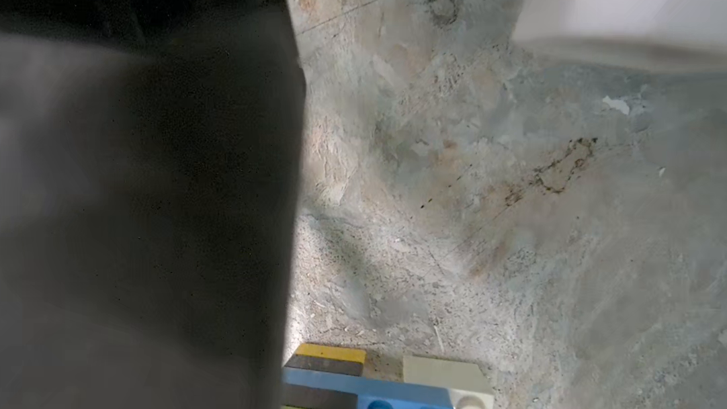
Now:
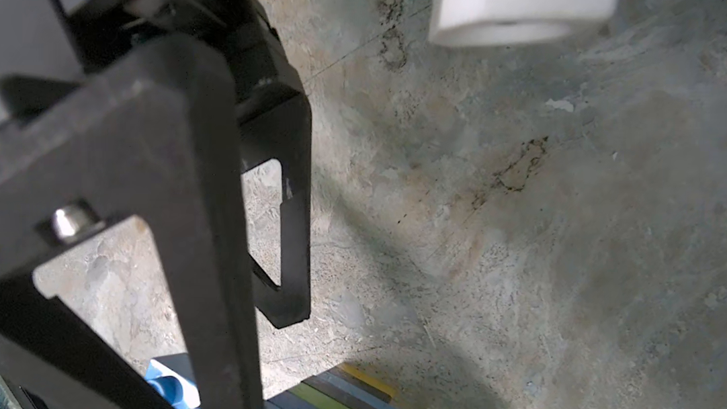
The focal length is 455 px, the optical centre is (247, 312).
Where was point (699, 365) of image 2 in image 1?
[701, 399]
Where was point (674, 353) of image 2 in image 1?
[680, 384]
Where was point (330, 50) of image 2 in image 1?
out of view
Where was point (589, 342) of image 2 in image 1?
[602, 364]
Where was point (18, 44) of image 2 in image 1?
moved
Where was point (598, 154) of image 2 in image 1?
[645, 166]
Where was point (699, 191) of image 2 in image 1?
out of view
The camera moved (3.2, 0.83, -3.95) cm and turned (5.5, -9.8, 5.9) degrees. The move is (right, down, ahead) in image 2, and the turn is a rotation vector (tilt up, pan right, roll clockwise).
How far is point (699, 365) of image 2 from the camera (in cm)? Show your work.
Same point in image 1: (701, 399)
Lens distortion: small
With the camera's turn undone = (701, 399) rotated by (-5.5, 9.8, -5.9) degrees = (916, 407)
Disparity in x = 916 - 699 = 217 px
Pixels from centre = 916 - 247 = 669 px
Depth = (focal length · move right - pixels from centre · move ahead) / disparity = (455 · 3.2 - 669 · (-3.95)) / 217 = (1456 - (-2642.55)) / 217 = 4098.55 / 217 = 18.9 cm
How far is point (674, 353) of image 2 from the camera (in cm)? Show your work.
Same point in image 1: (680, 384)
Lens distortion: small
With the camera's turn undone = (680, 384) rotated by (-5.5, 9.8, -5.9) degrees = (879, 390)
Disparity in x = 879 - 674 = 205 px
Pixels from centre = 879 - 247 = 632 px
Depth = (focal length · move right - pixels from centre · move ahead) / disparity = (455 · 3.2 - 632 · (-3.95)) / 205 = (1456 - (-2496.4)) / 205 = 3952.4 / 205 = 19.3 cm
